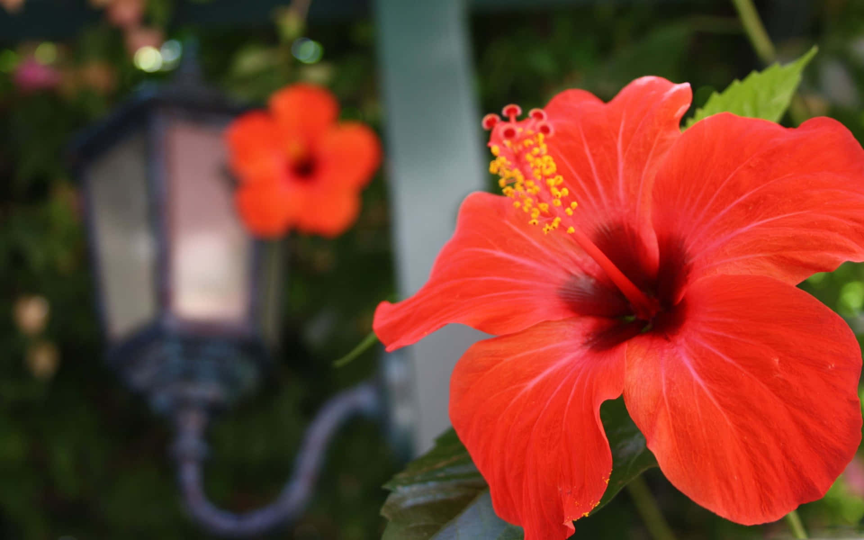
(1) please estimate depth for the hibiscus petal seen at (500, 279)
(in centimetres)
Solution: 28.1 cm
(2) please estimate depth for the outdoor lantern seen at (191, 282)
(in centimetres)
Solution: 95.5 cm
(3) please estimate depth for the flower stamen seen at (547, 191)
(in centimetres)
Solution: 28.8 cm
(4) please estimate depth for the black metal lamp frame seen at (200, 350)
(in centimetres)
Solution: 93.8 cm
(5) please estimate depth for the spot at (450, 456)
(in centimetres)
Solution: 27.5 cm
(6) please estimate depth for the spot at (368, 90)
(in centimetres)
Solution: 136.1 cm
